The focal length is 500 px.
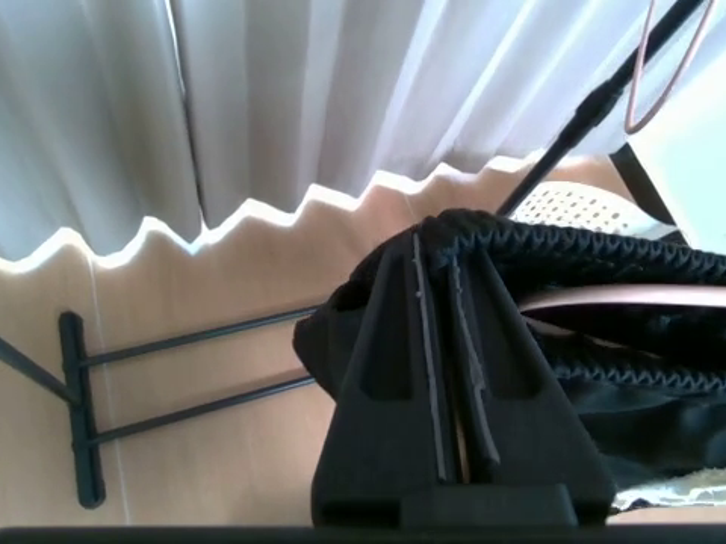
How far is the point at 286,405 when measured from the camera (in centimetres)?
116.3

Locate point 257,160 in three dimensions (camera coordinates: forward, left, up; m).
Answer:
(1.206, 0.251, 0.267)

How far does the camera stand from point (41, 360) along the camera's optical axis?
1.106 meters

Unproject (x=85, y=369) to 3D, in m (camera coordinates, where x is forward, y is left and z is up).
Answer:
(1.103, 0.599, -0.211)

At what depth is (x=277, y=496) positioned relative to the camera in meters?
1.071

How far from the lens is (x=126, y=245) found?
49.85 inches

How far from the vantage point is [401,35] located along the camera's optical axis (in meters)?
0.949

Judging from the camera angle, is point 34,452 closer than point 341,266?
Yes

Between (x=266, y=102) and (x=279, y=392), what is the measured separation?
2.116 ft

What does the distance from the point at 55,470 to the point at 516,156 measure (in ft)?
4.727

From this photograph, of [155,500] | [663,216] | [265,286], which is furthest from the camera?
[663,216]

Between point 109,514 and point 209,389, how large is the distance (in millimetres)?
299

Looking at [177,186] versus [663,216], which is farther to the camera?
[663,216]

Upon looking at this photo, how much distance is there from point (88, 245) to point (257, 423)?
587 mm

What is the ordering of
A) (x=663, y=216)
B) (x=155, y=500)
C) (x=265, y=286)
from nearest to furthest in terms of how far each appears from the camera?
(x=155, y=500)
(x=265, y=286)
(x=663, y=216)

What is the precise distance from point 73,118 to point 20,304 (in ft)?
1.665

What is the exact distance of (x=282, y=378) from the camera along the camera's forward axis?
1.186 metres

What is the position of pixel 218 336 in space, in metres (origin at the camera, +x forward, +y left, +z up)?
(1.205, 0.344, -0.154)

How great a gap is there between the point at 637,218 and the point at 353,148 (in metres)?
0.753

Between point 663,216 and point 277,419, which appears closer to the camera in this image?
point 277,419

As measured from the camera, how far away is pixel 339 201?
1448 millimetres

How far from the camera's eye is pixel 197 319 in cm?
121.9

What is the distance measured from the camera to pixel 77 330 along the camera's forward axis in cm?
113.7
